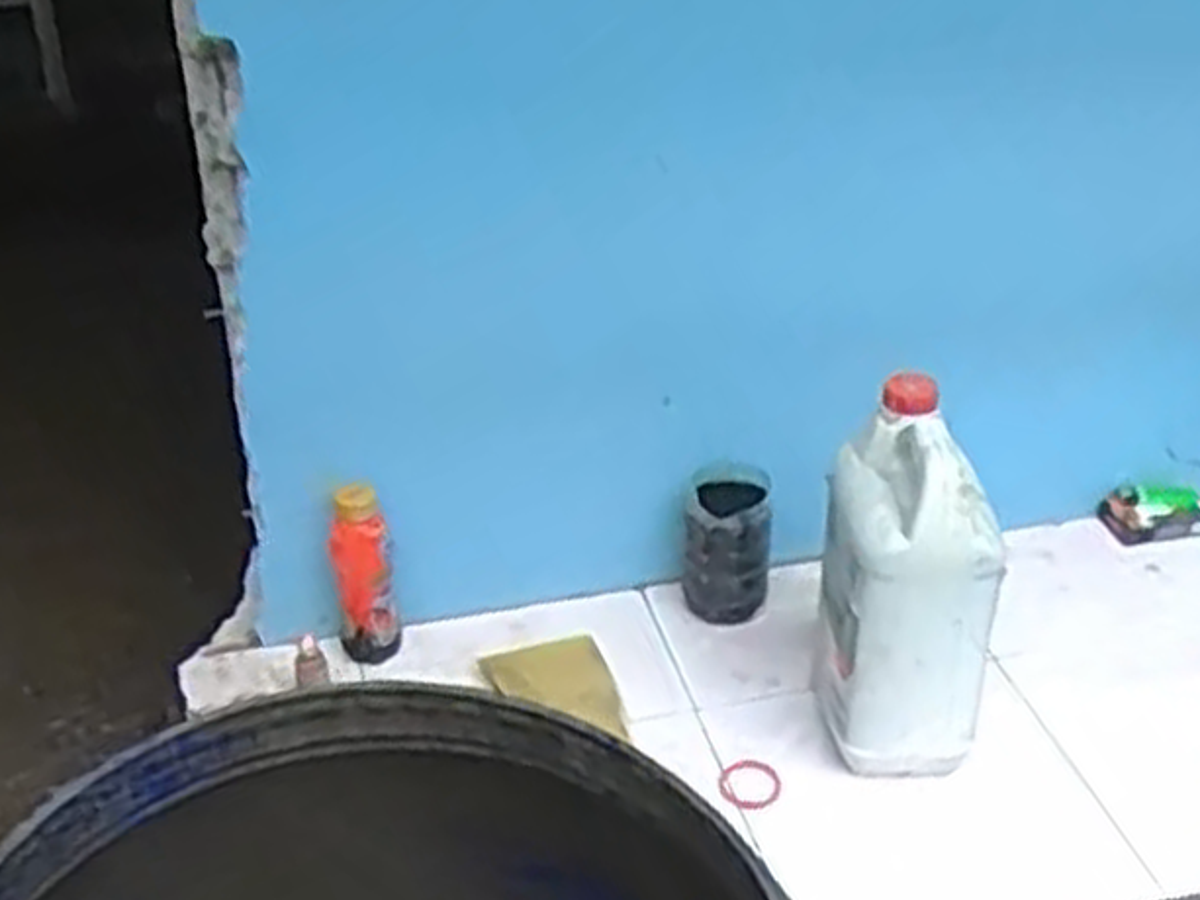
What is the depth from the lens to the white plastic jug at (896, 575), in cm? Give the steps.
Edges: (927, 374), (891, 776)
Physical size parallel to the image plane ≈ 35.5 cm
Apparent size = sqrt((927 - 891)^2 + (776 - 374)^2) = 404 px
Focal length ≈ 1490 px
Distance from the camera = focal length * physical size / apparent size = 1490 * 35.5 / 404 = 130.9 cm
